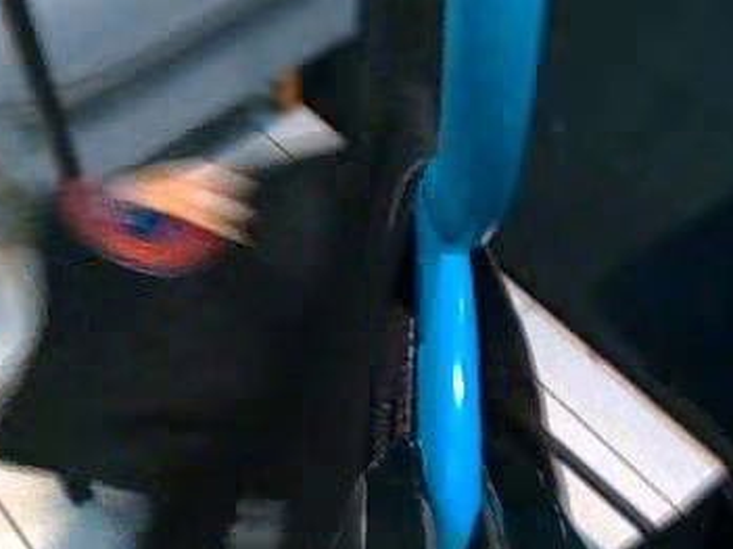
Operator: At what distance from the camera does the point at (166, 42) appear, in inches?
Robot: About 34.4 in
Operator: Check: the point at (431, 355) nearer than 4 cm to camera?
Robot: No
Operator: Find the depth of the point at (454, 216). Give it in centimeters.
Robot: About 8.5 cm
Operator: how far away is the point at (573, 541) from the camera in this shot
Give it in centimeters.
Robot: About 7.8 cm
